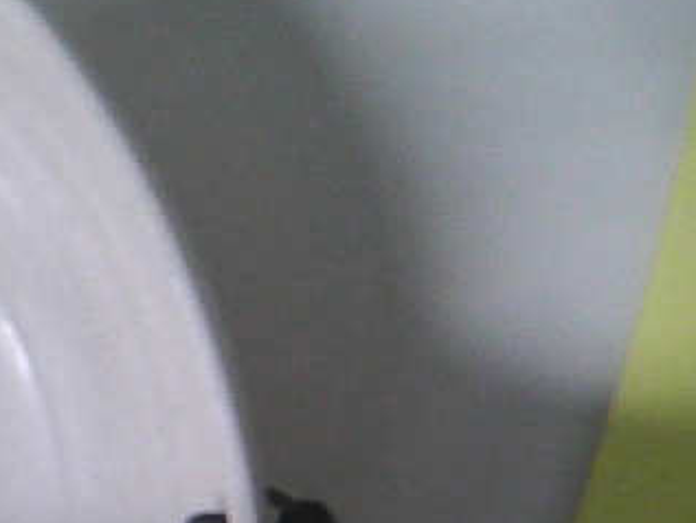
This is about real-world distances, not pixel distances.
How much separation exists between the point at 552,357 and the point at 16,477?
0.255ft

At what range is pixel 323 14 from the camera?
17.9 cm

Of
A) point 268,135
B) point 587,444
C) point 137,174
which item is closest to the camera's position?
point 137,174

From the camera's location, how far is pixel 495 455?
15.7 centimetres

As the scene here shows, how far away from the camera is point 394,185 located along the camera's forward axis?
0.170 meters

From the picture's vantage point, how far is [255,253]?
0.174 metres

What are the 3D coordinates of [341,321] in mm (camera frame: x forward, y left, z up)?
(168, 1, -9)

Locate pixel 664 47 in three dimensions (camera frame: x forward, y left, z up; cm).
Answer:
(16.2, -4.5, 3.1)

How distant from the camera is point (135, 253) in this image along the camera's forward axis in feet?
0.422

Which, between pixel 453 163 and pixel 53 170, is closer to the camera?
pixel 53 170

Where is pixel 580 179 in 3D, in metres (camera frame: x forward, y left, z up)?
(0.162, -0.034, 0.012)

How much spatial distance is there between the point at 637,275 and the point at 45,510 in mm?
89

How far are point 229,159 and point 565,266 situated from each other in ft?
0.188

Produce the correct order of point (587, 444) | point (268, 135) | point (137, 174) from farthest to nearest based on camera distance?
point (268, 135) → point (587, 444) → point (137, 174)

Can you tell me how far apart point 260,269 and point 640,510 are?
0.219 ft

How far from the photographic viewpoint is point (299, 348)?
0.169m

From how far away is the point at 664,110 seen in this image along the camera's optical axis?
0.525 feet

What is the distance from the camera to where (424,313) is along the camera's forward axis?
0.164m

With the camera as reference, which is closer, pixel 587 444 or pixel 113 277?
pixel 113 277

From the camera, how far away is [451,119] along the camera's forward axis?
0.555 ft

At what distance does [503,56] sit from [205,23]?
5.2cm

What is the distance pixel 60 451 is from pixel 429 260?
6.2 cm

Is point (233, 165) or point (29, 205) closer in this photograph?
point (29, 205)
